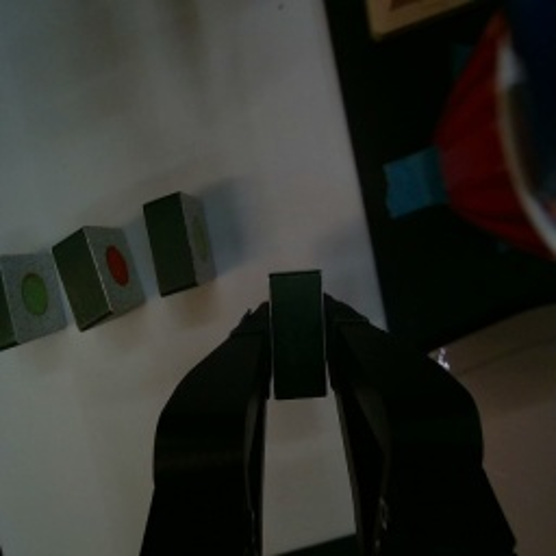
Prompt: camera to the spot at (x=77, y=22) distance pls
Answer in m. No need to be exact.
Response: That's 0.20 m.

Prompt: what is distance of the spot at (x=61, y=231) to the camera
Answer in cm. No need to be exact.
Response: 21 cm from the camera.

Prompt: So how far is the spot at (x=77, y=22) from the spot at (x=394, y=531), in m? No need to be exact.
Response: My estimate is 0.25 m.

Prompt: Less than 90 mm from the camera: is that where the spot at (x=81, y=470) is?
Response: No.

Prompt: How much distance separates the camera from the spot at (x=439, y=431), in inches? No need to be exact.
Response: 3 in, roughly.

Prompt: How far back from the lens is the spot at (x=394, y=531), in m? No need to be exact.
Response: It's about 0.07 m away.

